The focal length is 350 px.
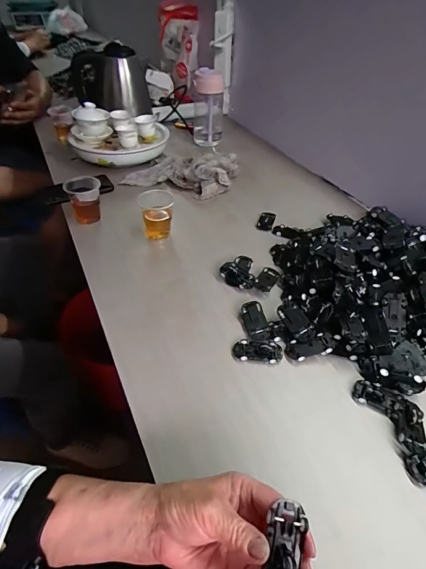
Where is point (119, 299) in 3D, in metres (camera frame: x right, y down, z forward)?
(-0.150, 0.024, 0.560)

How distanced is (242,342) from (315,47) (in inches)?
47.64

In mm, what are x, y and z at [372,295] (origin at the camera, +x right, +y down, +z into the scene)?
(216, 15, 475)

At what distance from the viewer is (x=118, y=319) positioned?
534mm

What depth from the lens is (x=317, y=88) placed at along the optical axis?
4.521ft

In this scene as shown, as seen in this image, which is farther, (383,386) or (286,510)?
(383,386)

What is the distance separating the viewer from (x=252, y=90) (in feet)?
4.39

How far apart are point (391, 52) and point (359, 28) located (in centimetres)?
16.6

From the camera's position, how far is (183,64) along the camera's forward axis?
1.20 m

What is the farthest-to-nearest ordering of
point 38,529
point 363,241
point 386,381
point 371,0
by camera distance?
point 371,0, point 363,241, point 386,381, point 38,529

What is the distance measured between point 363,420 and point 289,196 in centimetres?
48.2

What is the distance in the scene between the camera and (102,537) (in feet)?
0.97

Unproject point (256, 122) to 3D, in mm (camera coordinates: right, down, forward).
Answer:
(187, -689, 1490)

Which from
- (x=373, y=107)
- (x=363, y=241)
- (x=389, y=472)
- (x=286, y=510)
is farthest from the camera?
(x=373, y=107)

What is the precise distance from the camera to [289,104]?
1435 mm

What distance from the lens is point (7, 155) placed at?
1099mm

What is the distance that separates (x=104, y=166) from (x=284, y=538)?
83.0 centimetres

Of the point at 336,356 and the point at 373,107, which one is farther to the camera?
the point at 373,107

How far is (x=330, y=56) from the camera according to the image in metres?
1.26

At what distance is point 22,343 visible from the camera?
77.5 cm

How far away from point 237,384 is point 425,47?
1.35 m

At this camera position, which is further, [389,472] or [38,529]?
[389,472]

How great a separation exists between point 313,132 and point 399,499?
1514 mm
